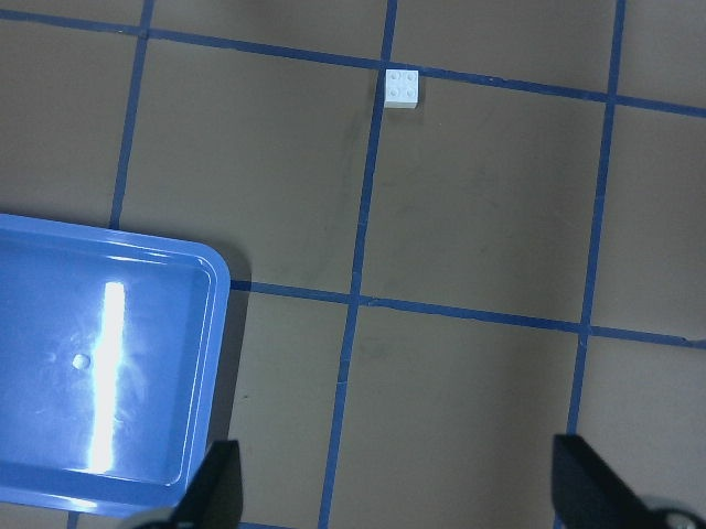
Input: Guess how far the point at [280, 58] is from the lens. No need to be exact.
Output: approximately 0.52 m
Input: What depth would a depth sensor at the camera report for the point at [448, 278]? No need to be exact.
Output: approximately 0.52 m
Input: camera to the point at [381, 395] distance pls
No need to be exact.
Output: approximately 0.52 m
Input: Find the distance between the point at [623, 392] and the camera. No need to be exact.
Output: approximately 0.52 m
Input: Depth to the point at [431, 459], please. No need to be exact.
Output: approximately 0.52 m
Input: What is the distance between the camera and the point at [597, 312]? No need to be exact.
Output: approximately 0.53 m
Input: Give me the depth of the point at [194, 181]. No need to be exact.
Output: approximately 0.51 m
